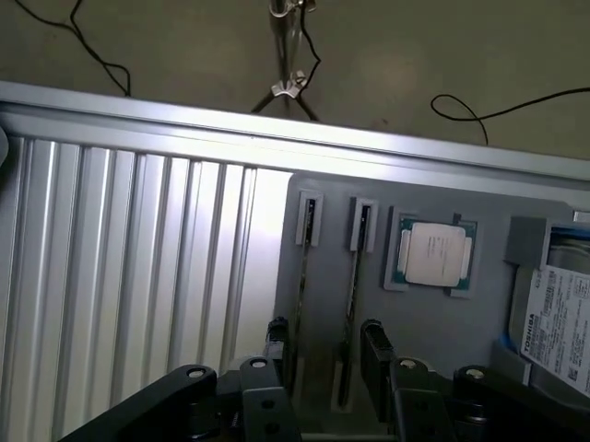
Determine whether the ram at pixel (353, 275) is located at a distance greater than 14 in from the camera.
No
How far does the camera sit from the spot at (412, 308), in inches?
The camera is separated from the spot at (412, 308) by 10.2 in.
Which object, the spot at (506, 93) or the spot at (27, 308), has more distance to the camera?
In terms of distance to the camera, between the spot at (506, 93) and the spot at (27, 308) the larger belongs to the spot at (506, 93).
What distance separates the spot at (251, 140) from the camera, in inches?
The distance from the camera to the spot at (251, 140) is 10.2 in.
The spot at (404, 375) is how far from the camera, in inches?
The distance between the lens and the spot at (404, 375) is 3.8 in.
